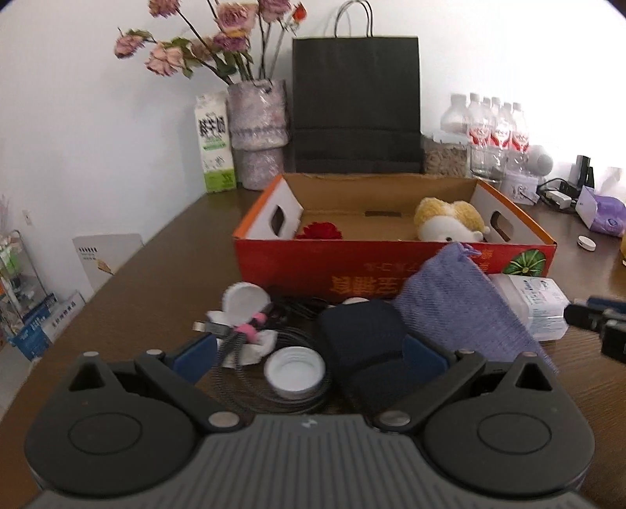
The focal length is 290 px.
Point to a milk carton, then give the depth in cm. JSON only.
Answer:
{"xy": [214, 140], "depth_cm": 58.9}

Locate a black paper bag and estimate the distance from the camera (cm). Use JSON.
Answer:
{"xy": [355, 105], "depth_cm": 51.0}

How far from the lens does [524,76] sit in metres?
0.469

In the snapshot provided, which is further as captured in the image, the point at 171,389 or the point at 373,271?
the point at 373,271

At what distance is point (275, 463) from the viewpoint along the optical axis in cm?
4.5

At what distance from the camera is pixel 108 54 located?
21.55 inches

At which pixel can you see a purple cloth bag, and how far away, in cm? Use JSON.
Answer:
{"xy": [462, 313], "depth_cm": 18.2}

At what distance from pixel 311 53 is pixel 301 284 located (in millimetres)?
474

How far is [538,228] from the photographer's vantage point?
0.833ft

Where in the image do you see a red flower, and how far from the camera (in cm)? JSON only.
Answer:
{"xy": [319, 231], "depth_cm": 35.5}

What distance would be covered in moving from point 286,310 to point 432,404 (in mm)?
192

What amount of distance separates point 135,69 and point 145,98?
10.4 cm

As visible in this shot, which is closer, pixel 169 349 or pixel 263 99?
pixel 169 349

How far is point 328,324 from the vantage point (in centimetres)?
21.5

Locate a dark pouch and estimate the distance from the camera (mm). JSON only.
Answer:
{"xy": [364, 344], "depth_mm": 193}

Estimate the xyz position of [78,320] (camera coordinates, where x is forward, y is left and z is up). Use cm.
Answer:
(27.3, 28.9, -7.2)

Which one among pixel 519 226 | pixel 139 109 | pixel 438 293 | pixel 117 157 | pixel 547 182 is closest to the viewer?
pixel 438 293

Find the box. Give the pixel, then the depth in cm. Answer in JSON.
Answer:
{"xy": [391, 270], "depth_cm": 25.6}

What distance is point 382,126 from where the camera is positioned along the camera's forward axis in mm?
519

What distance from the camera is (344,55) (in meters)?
0.465

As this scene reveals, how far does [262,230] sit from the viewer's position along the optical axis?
31.5 centimetres

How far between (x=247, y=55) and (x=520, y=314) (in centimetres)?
57.9

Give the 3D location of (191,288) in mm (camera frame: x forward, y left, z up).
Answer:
(324, 140, -32)
